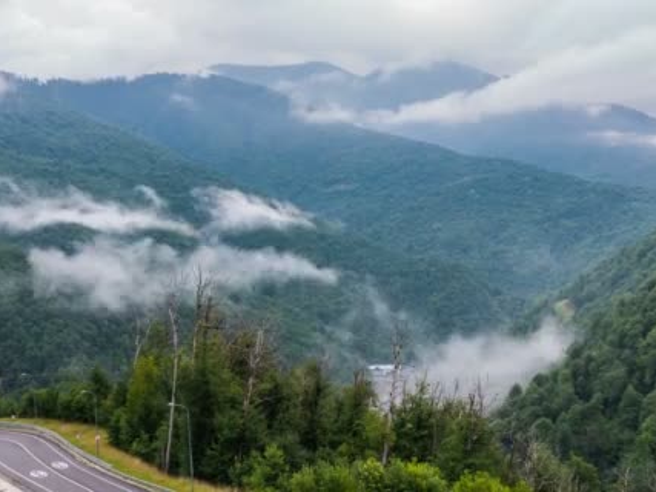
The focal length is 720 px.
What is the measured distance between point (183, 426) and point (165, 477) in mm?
3841

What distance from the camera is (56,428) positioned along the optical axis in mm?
73128

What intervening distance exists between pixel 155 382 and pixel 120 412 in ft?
19.6

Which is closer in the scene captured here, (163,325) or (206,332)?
(206,332)

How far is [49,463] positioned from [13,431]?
16.8m

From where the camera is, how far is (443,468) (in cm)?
5715

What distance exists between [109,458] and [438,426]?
27.4m

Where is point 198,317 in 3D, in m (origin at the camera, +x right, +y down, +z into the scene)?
(-10.71, 5.98, 60.77)

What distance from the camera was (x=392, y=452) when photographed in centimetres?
6132

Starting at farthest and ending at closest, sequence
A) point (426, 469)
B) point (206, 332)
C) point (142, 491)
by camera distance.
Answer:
point (206, 332) > point (142, 491) > point (426, 469)

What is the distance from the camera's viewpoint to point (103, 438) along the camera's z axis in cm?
6506

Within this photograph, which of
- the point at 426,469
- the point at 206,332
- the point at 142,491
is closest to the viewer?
the point at 426,469

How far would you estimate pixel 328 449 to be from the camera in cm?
5867

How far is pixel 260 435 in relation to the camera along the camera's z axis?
55.7m

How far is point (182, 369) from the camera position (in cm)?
5739

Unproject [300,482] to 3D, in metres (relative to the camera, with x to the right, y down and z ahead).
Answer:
(-1.50, 12.93, 39.66)

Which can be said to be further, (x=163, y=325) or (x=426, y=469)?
(x=163, y=325)

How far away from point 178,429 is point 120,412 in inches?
375

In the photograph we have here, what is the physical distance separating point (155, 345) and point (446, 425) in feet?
95.2

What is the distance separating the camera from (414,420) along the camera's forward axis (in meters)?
63.2

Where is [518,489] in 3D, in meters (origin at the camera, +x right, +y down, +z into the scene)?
(11.13, 14.25, 41.65)

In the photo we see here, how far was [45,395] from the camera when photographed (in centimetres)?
7932
